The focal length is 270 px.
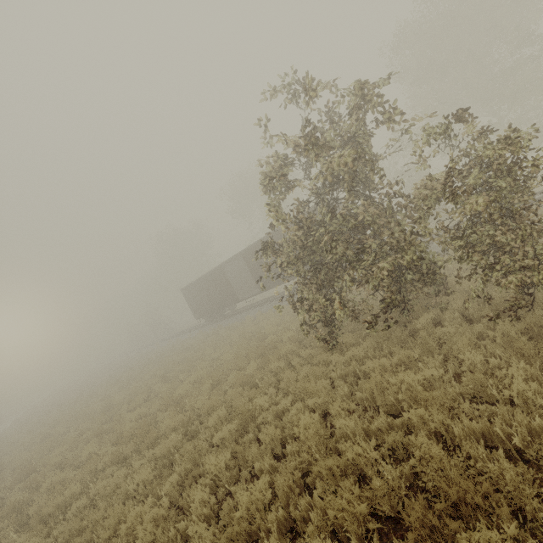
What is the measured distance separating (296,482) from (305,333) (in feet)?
14.7

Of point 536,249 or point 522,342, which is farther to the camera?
point 536,249

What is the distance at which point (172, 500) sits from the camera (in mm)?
5793

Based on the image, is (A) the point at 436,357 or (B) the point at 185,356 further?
(B) the point at 185,356

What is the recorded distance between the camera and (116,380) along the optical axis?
26109 millimetres

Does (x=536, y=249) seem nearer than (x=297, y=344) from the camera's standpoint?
Yes

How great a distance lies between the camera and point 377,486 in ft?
11.4

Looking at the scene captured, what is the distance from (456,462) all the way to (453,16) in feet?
95.3

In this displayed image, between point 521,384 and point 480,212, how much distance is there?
3.38m

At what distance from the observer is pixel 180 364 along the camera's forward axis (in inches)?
698

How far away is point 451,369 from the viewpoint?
203 inches

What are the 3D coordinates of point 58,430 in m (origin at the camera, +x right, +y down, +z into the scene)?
(-13.15, 9.81, 16.73)

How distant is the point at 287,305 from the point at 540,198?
44.8ft

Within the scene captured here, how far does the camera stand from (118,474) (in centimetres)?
744

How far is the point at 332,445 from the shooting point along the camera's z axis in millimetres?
4969

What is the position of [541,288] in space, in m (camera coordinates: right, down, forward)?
(4.78, 0.29, 4.80)

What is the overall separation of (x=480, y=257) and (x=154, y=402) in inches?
533

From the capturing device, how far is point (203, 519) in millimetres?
4844

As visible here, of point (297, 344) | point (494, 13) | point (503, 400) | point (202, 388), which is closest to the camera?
point (503, 400)

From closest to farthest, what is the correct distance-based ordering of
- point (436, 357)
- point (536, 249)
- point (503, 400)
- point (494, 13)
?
point (503, 400)
point (536, 249)
point (436, 357)
point (494, 13)

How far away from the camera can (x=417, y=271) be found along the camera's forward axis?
278 inches

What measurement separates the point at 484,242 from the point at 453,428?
3.56m

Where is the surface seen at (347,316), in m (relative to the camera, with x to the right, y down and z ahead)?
(2.44, 1.46, 8.73)
